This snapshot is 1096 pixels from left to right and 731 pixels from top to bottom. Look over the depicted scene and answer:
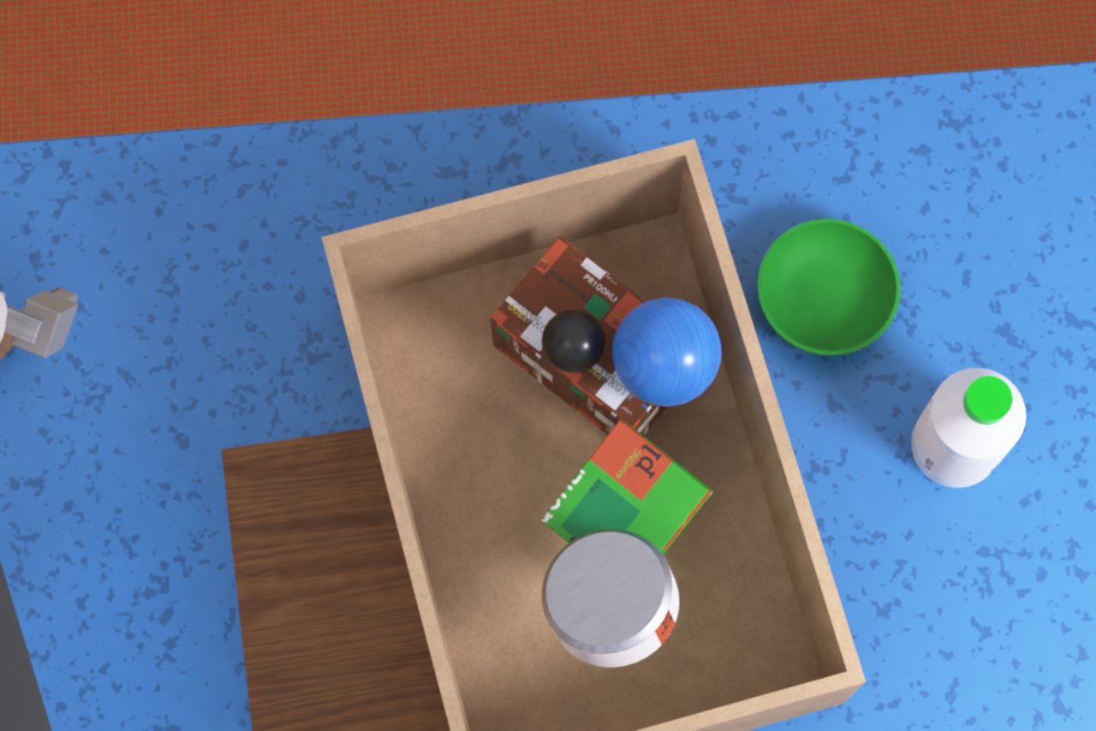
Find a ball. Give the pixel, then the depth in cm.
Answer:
(573, 341), 141.5 cm

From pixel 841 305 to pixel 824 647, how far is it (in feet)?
0.86

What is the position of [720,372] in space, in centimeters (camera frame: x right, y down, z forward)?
(12.3, 0.5, 152.4)

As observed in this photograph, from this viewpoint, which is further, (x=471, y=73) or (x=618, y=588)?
(x=471, y=73)

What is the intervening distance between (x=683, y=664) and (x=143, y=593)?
1.242 feet

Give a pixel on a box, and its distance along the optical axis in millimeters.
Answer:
(628, 492), 1409 millimeters

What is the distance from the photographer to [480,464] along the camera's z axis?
1508 mm

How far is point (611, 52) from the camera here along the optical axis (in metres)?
2.42

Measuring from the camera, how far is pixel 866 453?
151.2 cm

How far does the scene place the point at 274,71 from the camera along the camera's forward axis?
2417mm

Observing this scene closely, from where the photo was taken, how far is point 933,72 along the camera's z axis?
240.7 cm

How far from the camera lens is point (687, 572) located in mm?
1486

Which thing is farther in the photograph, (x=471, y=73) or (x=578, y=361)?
(x=471, y=73)

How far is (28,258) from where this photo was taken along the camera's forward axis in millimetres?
1559

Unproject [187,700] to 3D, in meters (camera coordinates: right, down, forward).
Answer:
(-0.248, 0.230, 1.471)

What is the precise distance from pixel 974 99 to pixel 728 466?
0.34m

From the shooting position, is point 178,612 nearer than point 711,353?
No

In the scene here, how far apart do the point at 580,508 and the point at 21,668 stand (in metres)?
0.50

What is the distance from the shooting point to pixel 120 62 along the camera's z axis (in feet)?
7.95
